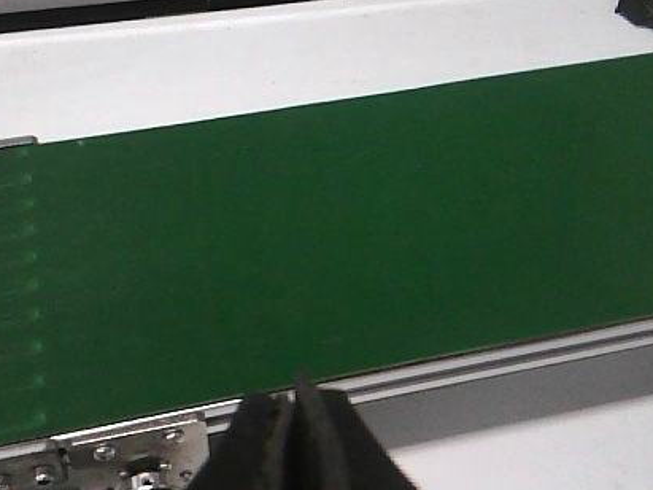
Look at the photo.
which one is more distant the surface at (566, 23) or the surface at (102, 366)
=> the surface at (566, 23)
which one is more distant the surface at (525, 261) or the surface at (51, 417)
=> the surface at (525, 261)
which one is more distant the surface at (91, 38) or the surface at (200, 454)
=> the surface at (91, 38)
What's the depth of the surface at (88, 350) in this frame?
=> 11.3 in
